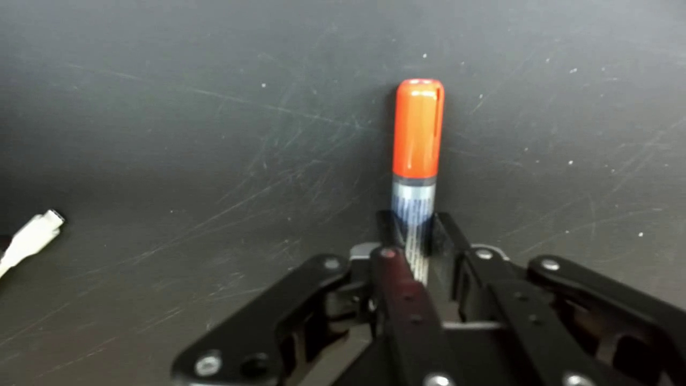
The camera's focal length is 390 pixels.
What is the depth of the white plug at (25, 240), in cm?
16.7
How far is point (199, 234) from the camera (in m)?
0.19
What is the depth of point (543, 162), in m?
0.17
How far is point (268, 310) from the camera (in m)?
0.10
